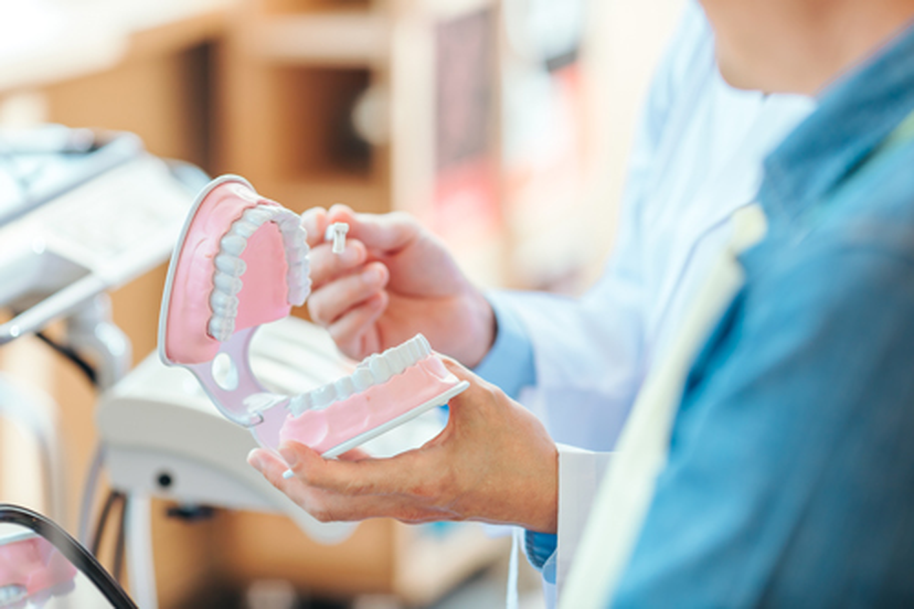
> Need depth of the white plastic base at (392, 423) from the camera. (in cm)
85.0
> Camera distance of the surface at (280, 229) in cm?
91.6
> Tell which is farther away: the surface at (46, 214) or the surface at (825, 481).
surface at (46, 214)
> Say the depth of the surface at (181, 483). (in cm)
120.6
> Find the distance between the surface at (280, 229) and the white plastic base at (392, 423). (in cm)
14.1
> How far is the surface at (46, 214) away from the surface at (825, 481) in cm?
67.7
